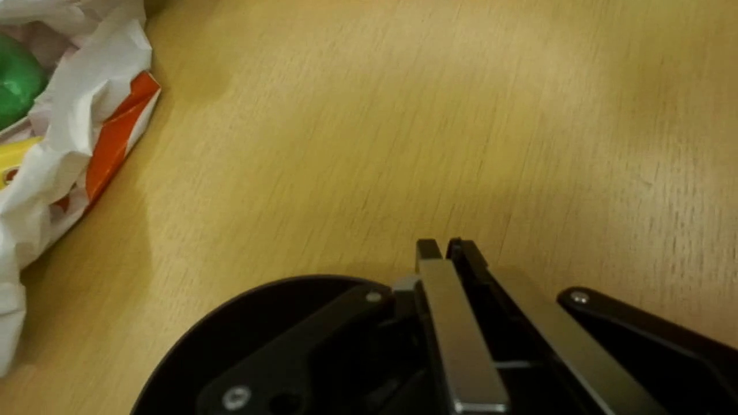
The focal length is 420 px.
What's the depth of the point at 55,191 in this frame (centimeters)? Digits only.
27.7
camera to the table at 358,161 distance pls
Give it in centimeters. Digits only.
29.5
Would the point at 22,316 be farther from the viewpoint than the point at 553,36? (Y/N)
N
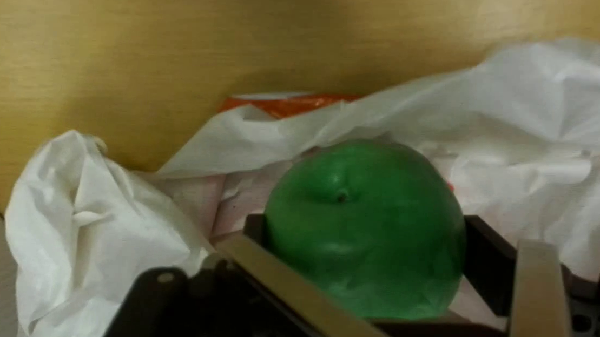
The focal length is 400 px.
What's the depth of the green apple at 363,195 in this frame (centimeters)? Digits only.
14.0
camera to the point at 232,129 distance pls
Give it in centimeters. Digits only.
23.3
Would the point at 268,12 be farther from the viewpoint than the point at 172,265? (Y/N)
Y
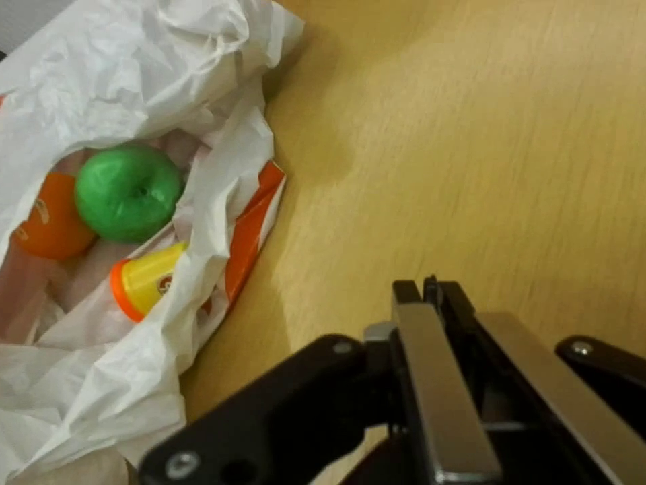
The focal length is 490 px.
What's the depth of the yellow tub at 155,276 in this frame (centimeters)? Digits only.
35.3
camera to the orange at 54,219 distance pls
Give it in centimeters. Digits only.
42.6
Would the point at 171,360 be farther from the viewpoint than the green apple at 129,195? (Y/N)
N
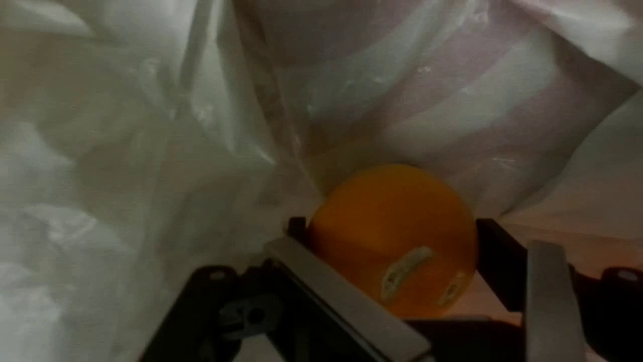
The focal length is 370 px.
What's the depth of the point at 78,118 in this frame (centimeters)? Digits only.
17.8
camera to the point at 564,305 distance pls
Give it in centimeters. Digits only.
9.2
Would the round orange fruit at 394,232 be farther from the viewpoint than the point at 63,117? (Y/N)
N
